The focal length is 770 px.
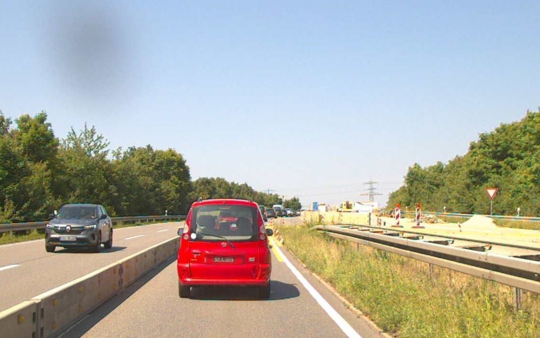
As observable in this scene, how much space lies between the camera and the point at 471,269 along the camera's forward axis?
971 cm

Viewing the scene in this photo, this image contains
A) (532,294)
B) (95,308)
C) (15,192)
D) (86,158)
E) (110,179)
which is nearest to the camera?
(532,294)

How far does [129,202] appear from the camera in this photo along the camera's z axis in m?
77.8

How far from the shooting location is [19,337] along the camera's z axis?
7296 millimetres

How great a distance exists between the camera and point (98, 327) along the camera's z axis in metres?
9.82

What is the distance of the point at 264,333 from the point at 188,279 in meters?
3.52

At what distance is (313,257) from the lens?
2134 centimetres

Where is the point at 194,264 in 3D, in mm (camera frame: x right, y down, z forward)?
(-1247, 1500, 12728)

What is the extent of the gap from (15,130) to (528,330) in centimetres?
5397

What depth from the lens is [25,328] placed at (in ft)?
24.6

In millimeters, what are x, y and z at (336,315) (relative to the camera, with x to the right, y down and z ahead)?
(964, 2029, 11214)

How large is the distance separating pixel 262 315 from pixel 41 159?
4799 cm

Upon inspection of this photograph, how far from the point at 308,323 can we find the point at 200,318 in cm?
155

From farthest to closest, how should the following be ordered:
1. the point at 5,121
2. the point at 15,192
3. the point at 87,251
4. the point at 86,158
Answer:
1. the point at 86,158
2. the point at 5,121
3. the point at 15,192
4. the point at 87,251

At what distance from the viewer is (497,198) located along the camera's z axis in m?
72.5

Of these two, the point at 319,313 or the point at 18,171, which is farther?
the point at 18,171

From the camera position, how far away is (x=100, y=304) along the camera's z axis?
11770 mm

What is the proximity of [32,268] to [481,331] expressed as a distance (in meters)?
14.4

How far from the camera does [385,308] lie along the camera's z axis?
9.65 metres

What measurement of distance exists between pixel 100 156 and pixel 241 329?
5570 cm

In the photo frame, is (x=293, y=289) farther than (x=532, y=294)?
Yes

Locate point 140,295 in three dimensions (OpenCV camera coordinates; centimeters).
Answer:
(-228, 211, 1344)
